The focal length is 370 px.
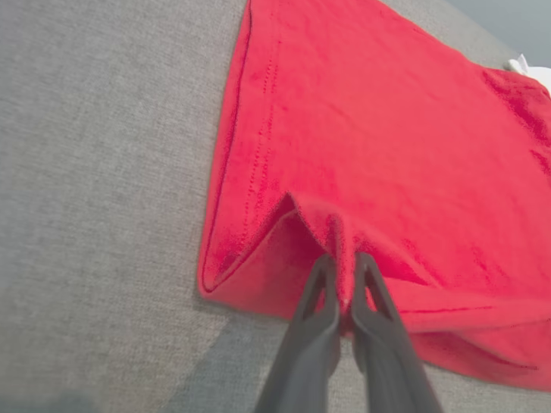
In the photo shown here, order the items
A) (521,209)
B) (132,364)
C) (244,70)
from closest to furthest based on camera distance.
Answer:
(132,364) → (244,70) → (521,209)

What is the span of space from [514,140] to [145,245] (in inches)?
10.75

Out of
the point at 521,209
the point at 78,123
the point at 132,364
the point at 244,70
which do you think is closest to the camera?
the point at 132,364

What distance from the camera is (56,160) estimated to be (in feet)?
0.51

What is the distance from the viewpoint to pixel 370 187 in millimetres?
197

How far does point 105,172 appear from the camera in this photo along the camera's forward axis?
0.522 ft

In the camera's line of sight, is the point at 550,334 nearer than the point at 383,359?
No

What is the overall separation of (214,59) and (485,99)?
0.684 ft

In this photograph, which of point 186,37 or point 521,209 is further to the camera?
point 521,209

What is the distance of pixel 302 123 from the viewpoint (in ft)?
0.65

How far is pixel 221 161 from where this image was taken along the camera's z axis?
0.578 feet

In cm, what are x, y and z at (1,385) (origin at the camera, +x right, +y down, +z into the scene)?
(-8.4, 5.5, 12.4)

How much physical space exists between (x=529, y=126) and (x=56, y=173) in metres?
0.32

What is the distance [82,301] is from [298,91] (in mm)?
141

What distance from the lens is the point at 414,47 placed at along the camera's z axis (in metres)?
0.27

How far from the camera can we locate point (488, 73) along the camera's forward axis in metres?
0.29

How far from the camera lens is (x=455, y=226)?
0.682 ft

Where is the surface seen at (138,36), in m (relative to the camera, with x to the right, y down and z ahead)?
(-0.062, -0.078, 0.191)

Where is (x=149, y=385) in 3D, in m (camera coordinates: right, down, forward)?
(-0.044, 0.063, 0.136)

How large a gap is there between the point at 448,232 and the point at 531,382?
10.5 centimetres

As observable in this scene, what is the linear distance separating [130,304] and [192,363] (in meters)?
0.03

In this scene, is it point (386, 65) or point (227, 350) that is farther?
point (386, 65)

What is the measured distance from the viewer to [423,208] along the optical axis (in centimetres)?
20.4
